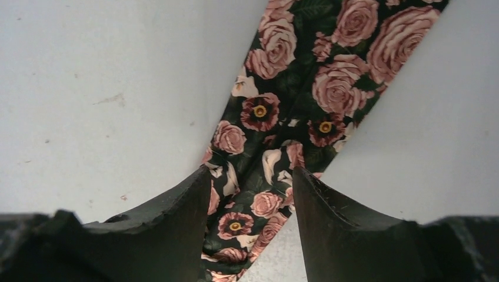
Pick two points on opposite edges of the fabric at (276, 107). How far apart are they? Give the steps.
Real span ≈ 7.0 cm
Opposite edges: (236, 78), (337, 151)
Apparent span = √((337 - 236)² + (151 - 78)²) = 125 px
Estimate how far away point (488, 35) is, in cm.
12.2
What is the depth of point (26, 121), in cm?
16.9
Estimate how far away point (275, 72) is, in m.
0.134
